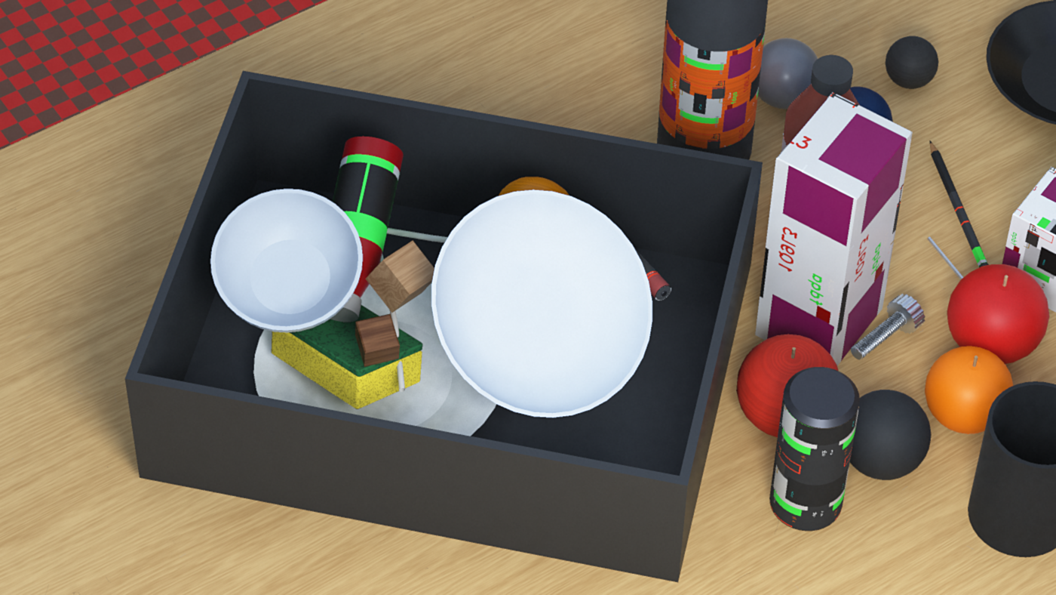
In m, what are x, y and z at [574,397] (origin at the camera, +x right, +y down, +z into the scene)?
(0.034, 0.072, 2.204)

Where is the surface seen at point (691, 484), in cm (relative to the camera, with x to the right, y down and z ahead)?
(11.3, 13.0, 211.9)

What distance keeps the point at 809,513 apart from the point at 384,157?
0.409m

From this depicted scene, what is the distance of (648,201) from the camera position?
7.600ft

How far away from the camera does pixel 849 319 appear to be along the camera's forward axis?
2.265m

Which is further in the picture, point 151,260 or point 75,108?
point 75,108

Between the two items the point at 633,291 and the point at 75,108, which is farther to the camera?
the point at 75,108

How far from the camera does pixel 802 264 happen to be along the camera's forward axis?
7.282 ft

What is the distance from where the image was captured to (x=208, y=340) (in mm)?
2300

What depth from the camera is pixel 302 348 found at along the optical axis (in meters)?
2.232

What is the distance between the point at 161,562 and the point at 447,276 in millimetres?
289

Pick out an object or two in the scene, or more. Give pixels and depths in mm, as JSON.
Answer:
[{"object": "ball", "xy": [911, 62], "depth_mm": 2442}, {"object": "can", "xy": [814, 448], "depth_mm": 2120}]

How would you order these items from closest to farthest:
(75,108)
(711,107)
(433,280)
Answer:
(433,280) < (711,107) < (75,108)

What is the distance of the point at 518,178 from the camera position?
2.329m

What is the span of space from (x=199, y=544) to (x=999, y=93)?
0.762m

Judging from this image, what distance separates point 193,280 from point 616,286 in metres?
0.312

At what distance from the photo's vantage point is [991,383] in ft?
7.283

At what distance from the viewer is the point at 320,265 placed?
223.0 cm
